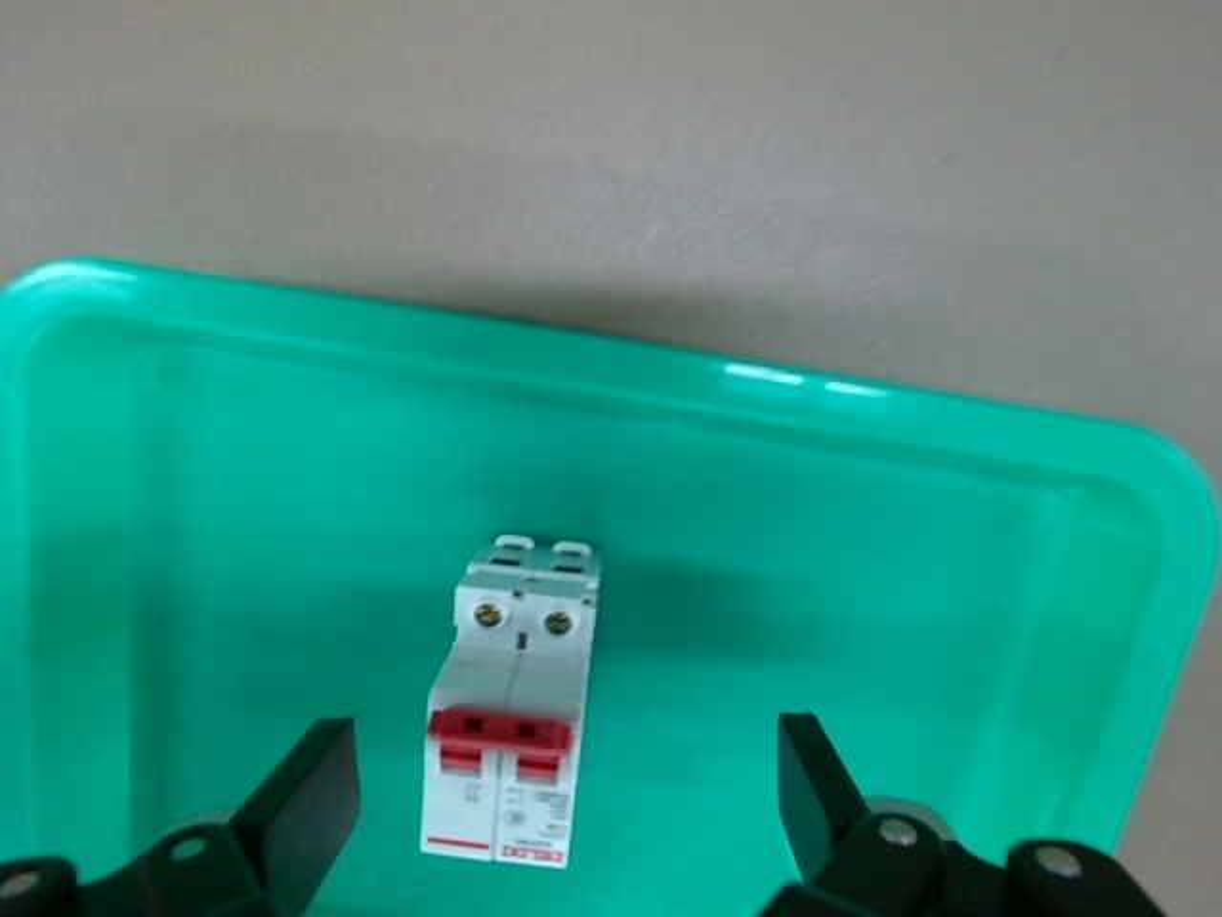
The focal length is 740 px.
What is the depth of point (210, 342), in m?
0.21
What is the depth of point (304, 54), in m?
0.20
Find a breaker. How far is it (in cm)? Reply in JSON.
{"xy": [510, 700], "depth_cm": 17.0}
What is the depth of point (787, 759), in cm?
14.0
